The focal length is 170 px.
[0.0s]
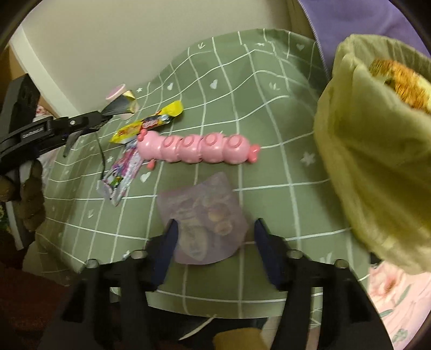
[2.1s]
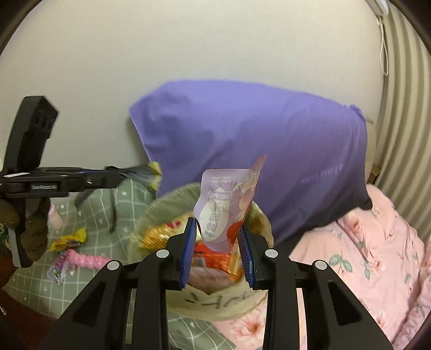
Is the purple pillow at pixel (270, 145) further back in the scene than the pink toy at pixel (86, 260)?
yes

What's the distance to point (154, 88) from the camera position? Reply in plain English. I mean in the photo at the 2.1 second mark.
It's roughly 14.1 inches from the lens.

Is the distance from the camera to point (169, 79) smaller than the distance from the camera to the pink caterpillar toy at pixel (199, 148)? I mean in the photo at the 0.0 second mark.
no

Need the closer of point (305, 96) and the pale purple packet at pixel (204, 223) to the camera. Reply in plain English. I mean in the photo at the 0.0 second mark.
The pale purple packet at pixel (204, 223) sits closer.

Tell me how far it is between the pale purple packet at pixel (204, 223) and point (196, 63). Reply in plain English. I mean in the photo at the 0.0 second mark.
Straight line: 9.6 inches.

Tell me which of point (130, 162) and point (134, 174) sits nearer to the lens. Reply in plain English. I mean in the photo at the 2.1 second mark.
Point (134, 174).

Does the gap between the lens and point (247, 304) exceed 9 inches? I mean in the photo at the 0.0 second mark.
no

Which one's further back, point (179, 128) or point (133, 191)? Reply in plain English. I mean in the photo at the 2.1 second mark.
Point (133, 191), by depth.

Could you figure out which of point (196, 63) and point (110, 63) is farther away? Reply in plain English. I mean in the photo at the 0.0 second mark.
Farther: point (110, 63)

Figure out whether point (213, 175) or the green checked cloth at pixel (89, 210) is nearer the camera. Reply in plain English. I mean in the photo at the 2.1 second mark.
Point (213, 175) is closer to the camera.

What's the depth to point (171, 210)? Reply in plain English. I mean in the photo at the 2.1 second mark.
It's 12.4 inches away.

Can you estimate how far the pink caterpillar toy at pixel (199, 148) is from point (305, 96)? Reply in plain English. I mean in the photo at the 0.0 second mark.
About 6.1 inches, straight-line.

